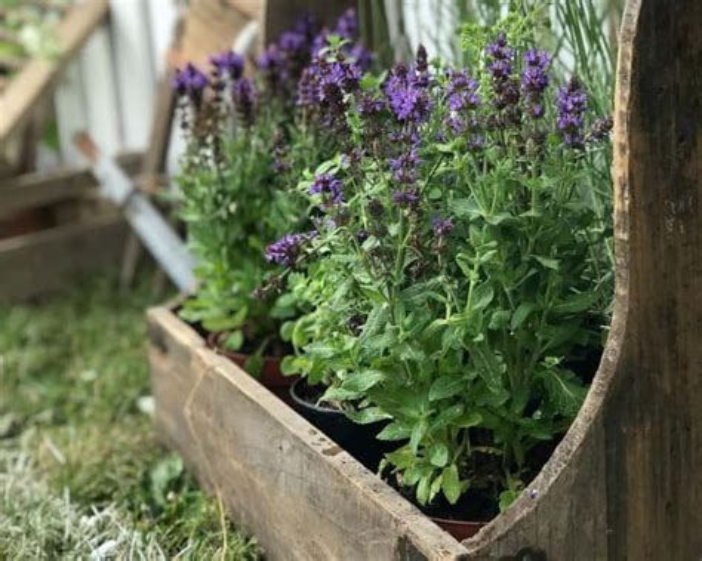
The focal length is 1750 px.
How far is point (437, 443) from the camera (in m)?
1.523
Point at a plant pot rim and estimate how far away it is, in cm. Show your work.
Pixel: (236, 354)
Edges: (206, 341), (279, 361)
Size in pixels = sqrt((279 - 206)^2 + (361 - 341)^2) = 76 px
Real size ≈ 8.4 cm
Depth = focal length * real size / size in pixels = 1750 * 8.4 / 76 = 193.4 cm
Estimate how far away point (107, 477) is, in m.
2.018
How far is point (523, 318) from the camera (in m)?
1.462
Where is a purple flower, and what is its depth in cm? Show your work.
Pixel: (502, 73)
Edges: (498, 34), (507, 107)
Size in pixels = sqrt((507 - 498)^2 + (107 - 34)^2) = 74 px
Real size ≈ 6.1 cm
Depth = focal length * real size / size in pixels = 1750 * 6.1 / 74 = 144.3 cm
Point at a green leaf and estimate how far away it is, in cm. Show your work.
Pixel: (368, 415)
Edges: (347, 416), (390, 415)
Size in pixels = sqrt((390 - 347)^2 + (416 - 415)^2) = 43 px
Real size ≈ 3.8 cm
Depth = focal length * real size / size in pixels = 1750 * 3.8 / 43 = 154.7 cm
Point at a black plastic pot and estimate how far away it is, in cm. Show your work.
Pixel: (342, 428)
Edges: (291, 392), (382, 455)
Size in pixels = sqrt((382 - 291)^2 + (455 - 392)^2) = 111 px
Real size ≈ 10.5 cm
Depth = focal length * real size / size in pixels = 1750 * 10.5 / 111 = 165.5 cm
